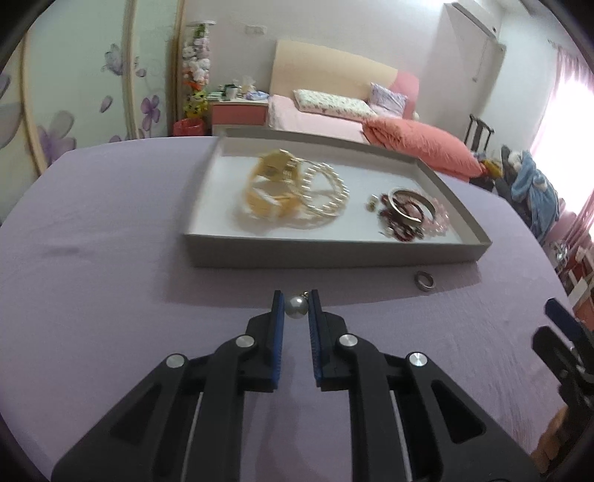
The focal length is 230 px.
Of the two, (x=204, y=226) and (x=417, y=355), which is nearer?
(x=417, y=355)

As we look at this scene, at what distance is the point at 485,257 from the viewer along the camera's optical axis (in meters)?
0.238

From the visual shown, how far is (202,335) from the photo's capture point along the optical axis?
12.6 centimetres

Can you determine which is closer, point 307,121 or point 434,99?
point 307,121

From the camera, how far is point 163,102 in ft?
4.451

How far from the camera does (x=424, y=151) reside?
1001 millimetres

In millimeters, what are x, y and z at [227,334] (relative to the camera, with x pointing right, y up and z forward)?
(-43, -58, 130)

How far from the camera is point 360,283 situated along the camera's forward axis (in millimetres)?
175

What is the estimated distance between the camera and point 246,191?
20.1 cm

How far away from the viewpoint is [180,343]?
11.9cm

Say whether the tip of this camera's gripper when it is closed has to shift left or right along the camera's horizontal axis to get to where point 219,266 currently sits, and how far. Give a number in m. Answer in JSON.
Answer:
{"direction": "left", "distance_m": 0.056}

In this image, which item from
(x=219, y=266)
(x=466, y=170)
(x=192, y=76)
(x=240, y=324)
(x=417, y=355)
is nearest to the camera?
(x=417, y=355)

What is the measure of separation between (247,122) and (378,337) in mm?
1854

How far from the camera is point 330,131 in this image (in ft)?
4.236

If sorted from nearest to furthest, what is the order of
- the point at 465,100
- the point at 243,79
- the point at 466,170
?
the point at 466,170 → the point at 243,79 → the point at 465,100

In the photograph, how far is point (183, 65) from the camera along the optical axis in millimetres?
1263

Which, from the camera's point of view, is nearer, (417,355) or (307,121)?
(417,355)

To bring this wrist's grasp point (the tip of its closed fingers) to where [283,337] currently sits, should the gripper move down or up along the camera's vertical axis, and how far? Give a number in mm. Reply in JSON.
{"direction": "down", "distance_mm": 26}

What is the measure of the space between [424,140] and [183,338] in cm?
132.0

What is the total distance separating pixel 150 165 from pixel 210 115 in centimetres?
174.8

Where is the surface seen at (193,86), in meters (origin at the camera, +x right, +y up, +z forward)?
(-0.846, 1.290, 1.423)

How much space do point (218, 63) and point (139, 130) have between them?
0.957 m

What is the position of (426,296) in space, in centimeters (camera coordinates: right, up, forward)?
(11.7, -4.9, 17.7)

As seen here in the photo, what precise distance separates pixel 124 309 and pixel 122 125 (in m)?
1.386

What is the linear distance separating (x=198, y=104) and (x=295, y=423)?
2.052 m

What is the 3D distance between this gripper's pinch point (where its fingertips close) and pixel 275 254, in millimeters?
40

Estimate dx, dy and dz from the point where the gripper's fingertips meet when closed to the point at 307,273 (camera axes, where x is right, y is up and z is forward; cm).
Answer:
(0.9, 1.1, 4.3)
